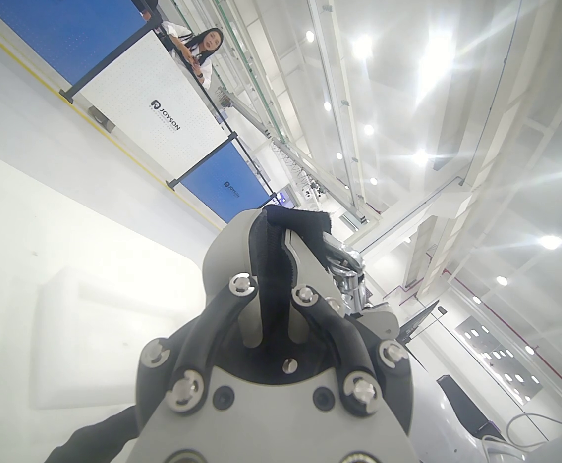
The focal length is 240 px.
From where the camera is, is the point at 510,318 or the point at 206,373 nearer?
the point at 206,373

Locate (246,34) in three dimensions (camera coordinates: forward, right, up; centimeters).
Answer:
(510.2, -76.1, 435.5)

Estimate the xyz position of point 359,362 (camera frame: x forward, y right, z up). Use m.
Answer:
(0.067, 0.022, -0.037)

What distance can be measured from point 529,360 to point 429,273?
2790 millimetres

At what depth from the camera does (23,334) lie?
23.6cm

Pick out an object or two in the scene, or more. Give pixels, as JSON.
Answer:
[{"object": "lock", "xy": [347, 269]}]

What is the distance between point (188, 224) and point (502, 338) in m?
7.406

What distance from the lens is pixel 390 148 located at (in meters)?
4.731

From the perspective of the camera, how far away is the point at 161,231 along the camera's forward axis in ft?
7.326

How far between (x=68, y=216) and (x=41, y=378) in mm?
306

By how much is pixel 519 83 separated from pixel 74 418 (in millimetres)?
4030

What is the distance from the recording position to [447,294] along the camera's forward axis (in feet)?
22.255

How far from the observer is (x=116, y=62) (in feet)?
7.037

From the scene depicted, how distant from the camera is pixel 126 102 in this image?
2.398 m

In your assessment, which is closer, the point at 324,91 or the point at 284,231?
the point at 284,231

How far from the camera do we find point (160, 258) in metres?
0.622

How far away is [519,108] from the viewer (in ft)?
9.002

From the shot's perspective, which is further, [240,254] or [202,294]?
[202,294]
